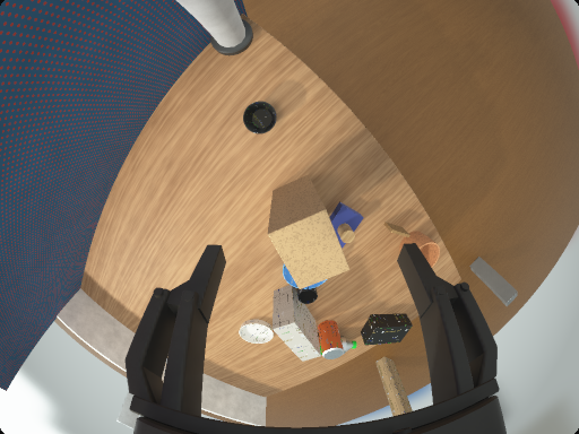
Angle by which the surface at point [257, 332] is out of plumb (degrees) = 88
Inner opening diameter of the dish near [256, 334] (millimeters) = 109
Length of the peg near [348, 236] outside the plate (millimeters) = 37
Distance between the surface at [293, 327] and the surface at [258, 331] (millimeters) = 267
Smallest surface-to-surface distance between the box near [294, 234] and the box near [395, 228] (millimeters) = 159
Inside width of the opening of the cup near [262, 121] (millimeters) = 60
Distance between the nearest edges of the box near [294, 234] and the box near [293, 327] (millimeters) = 168
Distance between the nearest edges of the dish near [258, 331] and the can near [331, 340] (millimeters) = 148
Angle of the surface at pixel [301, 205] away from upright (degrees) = 0
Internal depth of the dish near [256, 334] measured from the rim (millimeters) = 20
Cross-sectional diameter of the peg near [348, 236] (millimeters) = 32
